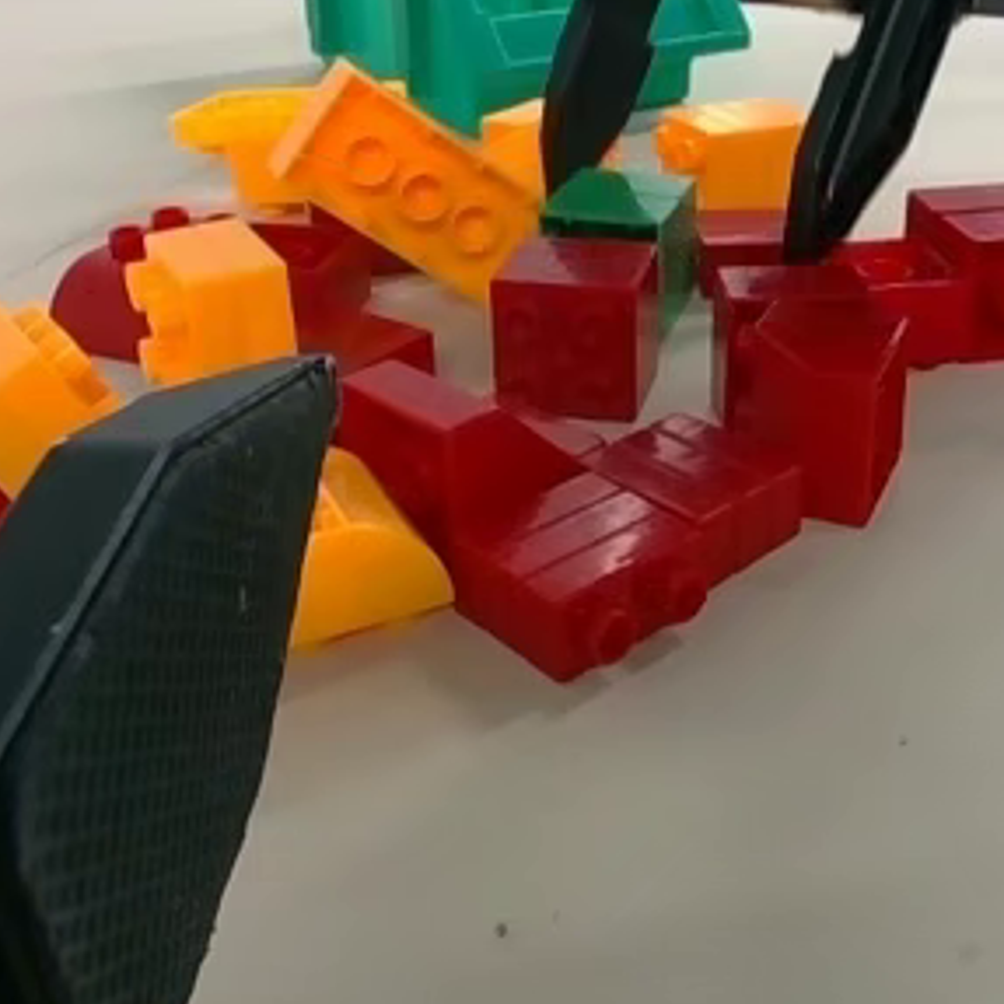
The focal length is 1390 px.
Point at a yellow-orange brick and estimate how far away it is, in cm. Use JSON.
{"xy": [211, 295], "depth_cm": 24.4}
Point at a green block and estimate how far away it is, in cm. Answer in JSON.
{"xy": [610, 201], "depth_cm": 34.1}
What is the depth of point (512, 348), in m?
0.308
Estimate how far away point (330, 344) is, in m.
0.317
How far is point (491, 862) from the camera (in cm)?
19.4
